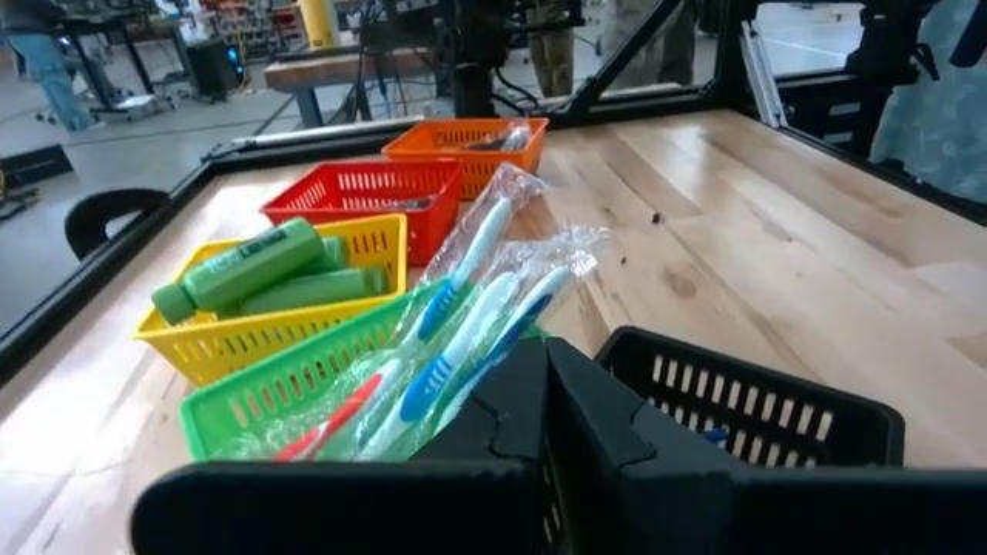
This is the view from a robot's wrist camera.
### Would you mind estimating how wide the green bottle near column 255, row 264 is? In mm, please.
30

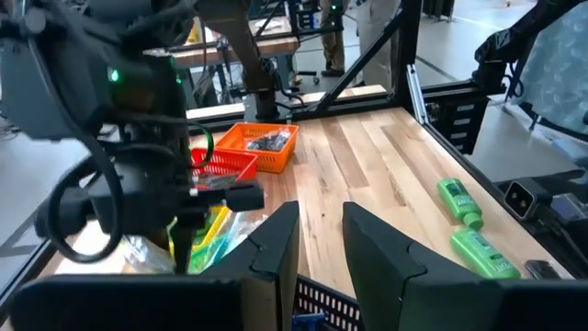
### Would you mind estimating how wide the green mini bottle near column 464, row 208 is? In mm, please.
40

